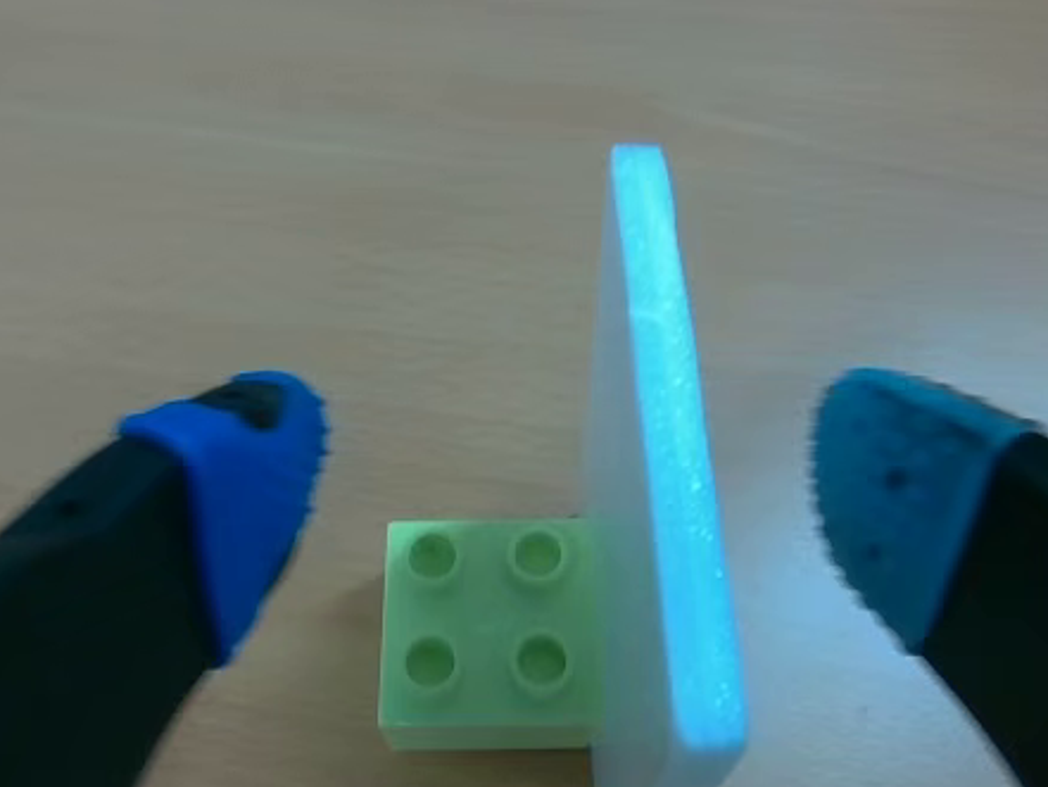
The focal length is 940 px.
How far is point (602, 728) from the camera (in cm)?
13.5
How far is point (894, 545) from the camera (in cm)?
10.9
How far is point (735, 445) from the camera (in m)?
0.175
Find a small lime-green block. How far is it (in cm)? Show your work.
Location: (490, 614)
Endpoints: (489, 521), (489, 747)
Apparent span = 747 − 521 = 226 px
Physical span ≈ 3.4 cm
Depth = focal length × physical span ÷ apparent span = 940 × 3.4 ÷ 226 = 14.1 cm
